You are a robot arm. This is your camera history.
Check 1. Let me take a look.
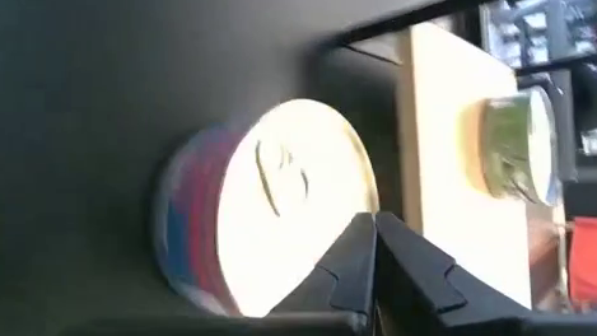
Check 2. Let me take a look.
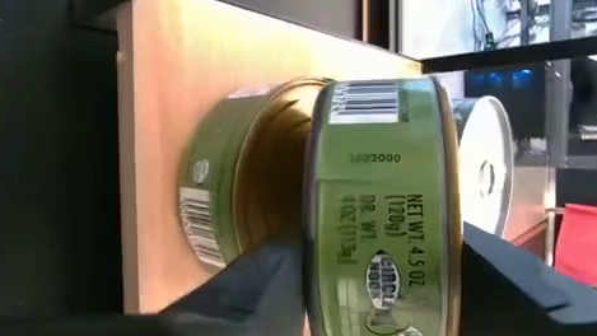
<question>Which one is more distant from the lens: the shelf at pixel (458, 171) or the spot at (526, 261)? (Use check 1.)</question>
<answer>The spot at (526, 261).</answer>
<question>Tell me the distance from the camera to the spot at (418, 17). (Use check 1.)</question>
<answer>Maybe 20.9cm.</answer>
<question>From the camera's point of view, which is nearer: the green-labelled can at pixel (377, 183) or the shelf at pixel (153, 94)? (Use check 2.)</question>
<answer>Going with the green-labelled can.</answer>
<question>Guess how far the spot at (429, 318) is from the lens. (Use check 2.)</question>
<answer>8.2cm.</answer>
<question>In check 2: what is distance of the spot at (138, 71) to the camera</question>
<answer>The depth is 13.5cm.</answer>
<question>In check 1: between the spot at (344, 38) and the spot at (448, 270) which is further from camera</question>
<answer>The spot at (344, 38) is farther.</answer>
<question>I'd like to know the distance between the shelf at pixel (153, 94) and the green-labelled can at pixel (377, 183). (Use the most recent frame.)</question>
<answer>Somewhere around 8.8cm.</answer>
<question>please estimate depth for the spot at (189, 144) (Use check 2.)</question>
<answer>Roughly 14.9cm.</answer>
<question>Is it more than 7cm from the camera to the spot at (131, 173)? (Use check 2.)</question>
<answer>yes</answer>
